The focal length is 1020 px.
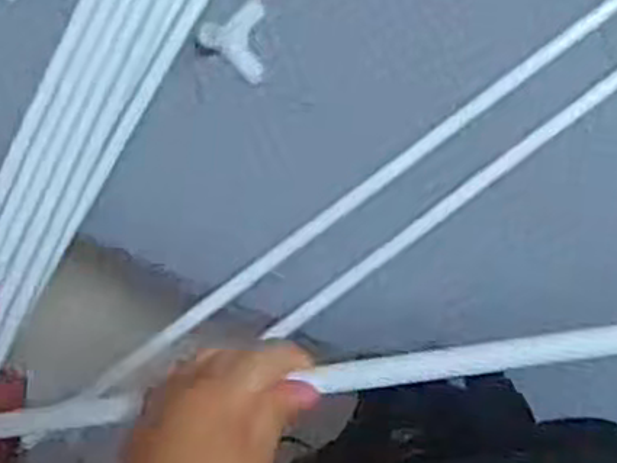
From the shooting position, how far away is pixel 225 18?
0.88 meters

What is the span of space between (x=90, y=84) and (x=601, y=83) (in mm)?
439

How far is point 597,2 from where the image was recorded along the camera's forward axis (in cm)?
84.2

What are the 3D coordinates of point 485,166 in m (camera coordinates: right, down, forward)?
(0.152, -0.056, 0.863)

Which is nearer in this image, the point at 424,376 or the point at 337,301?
the point at 424,376

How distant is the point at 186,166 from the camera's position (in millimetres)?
918

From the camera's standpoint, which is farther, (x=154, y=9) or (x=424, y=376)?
(x=154, y=9)

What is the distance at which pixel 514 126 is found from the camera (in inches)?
33.73

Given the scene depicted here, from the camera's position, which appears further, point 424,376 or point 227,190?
point 227,190

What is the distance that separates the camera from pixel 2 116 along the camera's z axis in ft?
3.10

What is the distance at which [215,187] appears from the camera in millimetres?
920

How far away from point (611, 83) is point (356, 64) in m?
0.22

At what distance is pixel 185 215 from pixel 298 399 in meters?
0.44

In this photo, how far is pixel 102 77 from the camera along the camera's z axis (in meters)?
0.91

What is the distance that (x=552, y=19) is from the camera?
0.85 m

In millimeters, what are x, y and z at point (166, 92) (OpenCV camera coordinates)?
(-124, -122, 909)

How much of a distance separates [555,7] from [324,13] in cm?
19.9

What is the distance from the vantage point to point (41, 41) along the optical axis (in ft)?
3.02

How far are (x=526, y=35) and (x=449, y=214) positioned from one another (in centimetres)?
16.7

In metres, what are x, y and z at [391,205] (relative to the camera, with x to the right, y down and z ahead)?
(0.072, -0.023, 0.885)

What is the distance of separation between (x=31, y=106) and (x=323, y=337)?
0.33 meters
